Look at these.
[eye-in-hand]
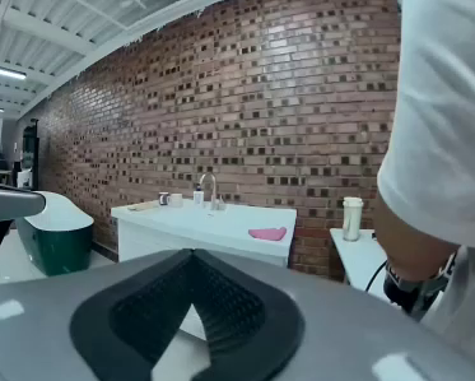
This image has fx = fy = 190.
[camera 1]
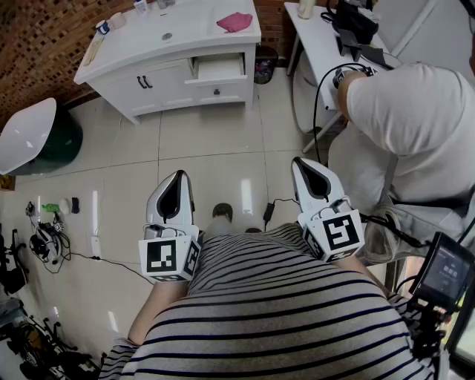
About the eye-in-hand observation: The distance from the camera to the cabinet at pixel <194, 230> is 85.3 cm.
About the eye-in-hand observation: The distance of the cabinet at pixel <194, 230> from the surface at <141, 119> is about 123.7 cm.
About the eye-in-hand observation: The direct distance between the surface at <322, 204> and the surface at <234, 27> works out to 140.0 cm.
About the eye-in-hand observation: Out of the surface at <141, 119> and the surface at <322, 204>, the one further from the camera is the surface at <141, 119>.
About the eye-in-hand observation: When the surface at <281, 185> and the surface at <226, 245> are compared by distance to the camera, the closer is the surface at <226, 245>.
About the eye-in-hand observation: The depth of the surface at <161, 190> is 150.9 cm.
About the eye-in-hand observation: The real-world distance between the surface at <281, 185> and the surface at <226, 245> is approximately 57.9 cm.
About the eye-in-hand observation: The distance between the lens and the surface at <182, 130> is 138.5 cm.
